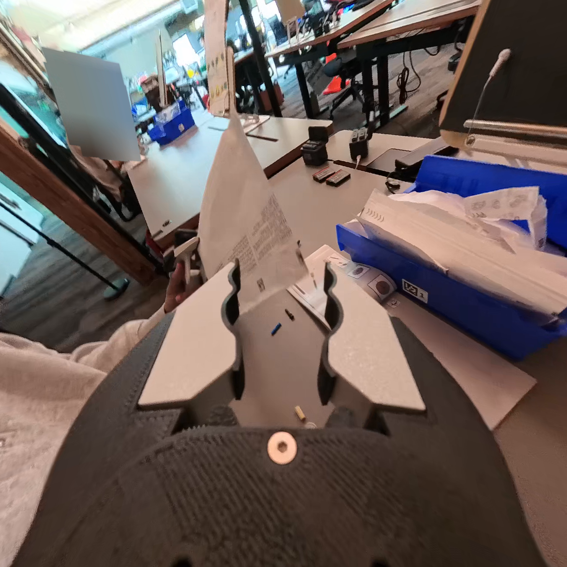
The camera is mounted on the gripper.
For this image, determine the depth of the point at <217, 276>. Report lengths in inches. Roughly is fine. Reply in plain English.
In this image, the depth of the point at <217, 276> is roughly 5 in.
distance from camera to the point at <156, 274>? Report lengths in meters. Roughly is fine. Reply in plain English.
The camera sees the point at <156, 274> at a depth of 2.00 m.
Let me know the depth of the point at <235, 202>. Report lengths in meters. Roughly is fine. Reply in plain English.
Seen from the camera, the point at <235, 202> lies at a depth of 0.20 m.
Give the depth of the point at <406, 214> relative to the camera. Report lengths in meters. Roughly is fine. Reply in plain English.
The point at <406, 214> is at a depth of 0.29 m.
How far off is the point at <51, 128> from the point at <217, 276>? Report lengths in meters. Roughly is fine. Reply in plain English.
The point at <51, 128> lies at a distance from the point at <217, 276> of about 5.91 m.
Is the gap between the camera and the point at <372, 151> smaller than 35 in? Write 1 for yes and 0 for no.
1
